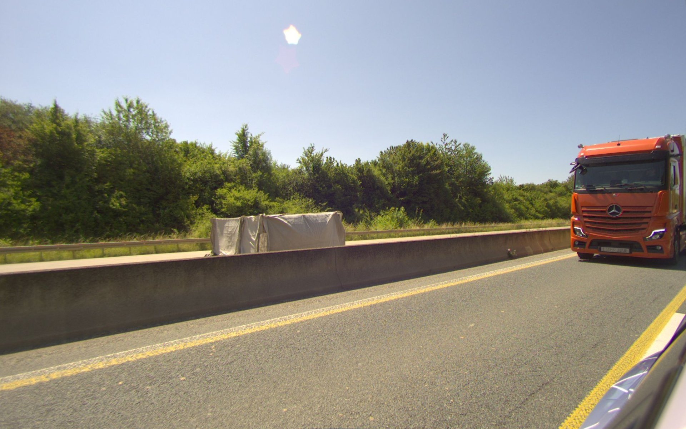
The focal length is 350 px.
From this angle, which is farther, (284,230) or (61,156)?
(61,156)

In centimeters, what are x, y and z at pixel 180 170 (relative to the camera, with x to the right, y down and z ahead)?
(-1293, -316, 2912)

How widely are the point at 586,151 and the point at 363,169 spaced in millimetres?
33909

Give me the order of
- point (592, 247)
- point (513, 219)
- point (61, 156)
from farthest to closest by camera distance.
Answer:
point (513, 219) > point (61, 156) > point (592, 247)

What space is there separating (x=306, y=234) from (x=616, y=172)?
11.0 meters

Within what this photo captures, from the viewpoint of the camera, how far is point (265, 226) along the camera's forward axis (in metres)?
8.68

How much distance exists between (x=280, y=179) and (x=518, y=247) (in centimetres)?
2731

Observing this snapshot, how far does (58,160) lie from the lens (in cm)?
2506

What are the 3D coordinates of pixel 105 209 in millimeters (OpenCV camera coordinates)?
(-15803, -40, 24105)

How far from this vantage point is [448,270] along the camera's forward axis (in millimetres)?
9231

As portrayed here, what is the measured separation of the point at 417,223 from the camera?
45.1m

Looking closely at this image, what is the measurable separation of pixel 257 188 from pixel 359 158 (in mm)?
16681

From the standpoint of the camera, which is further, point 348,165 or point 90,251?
point 348,165

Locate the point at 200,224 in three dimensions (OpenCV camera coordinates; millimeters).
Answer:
(-9738, 981, 25067)

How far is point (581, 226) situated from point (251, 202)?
77.2ft

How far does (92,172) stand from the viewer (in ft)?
81.9

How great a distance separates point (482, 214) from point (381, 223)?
26.2m

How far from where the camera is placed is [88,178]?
2559 cm

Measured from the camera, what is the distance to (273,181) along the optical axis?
118ft

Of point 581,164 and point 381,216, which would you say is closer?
point 581,164

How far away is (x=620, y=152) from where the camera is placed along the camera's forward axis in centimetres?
1076

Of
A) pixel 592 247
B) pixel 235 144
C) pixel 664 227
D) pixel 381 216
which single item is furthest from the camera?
pixel 381 216

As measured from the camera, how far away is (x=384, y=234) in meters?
34.6
